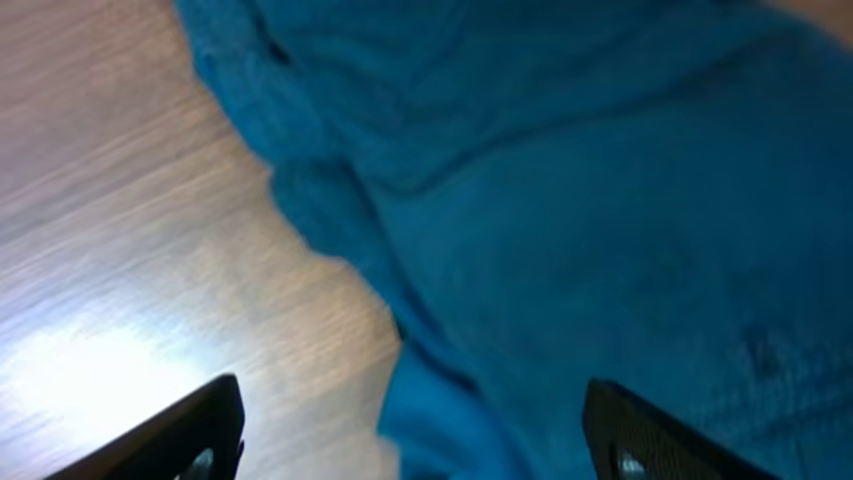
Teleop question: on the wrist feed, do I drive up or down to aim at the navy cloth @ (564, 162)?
up

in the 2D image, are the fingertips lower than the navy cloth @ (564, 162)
yes

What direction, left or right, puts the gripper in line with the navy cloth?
right

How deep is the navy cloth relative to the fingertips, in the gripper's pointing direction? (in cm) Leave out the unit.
9.1

